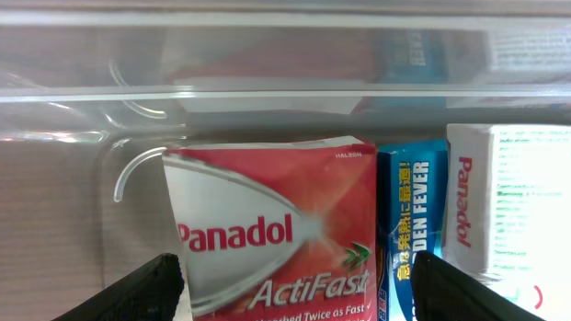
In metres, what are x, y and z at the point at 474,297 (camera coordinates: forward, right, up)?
(0.064, 0.041, -0.030)

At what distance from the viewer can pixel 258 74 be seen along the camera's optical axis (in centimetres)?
13.5

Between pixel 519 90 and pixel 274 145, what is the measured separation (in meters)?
0.131

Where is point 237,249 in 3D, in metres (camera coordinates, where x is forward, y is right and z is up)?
(0.092, -0.015, -0.028)

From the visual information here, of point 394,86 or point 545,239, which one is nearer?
point 545,239

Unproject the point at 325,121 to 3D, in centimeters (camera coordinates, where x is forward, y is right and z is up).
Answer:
(13.7, 1.8, 1.8)

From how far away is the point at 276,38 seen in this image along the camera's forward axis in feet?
0.445

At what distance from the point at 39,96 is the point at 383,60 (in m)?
0.152

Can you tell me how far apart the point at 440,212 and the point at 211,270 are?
0.272 ft

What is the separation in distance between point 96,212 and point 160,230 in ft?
0.094

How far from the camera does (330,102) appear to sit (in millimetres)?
137

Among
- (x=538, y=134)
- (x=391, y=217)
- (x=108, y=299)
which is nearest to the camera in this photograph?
(x=108, y=299)

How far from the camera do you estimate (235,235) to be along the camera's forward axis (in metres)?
0.092

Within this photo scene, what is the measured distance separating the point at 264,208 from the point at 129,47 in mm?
96

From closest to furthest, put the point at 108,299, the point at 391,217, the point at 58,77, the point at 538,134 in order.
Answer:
the point at 108,299 → the point at 538,134 → the point at 391,217 → the point at 58,77

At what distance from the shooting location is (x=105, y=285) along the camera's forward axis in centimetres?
13.0

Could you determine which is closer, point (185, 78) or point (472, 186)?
point (472, 186)

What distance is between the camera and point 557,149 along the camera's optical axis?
0.085 m

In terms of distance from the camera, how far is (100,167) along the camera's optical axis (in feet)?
0.425

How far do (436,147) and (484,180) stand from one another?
0.077 feet

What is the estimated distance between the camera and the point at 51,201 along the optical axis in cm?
12.8

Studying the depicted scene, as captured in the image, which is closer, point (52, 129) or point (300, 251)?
point (300, 251)

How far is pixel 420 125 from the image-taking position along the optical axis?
0.141 metres
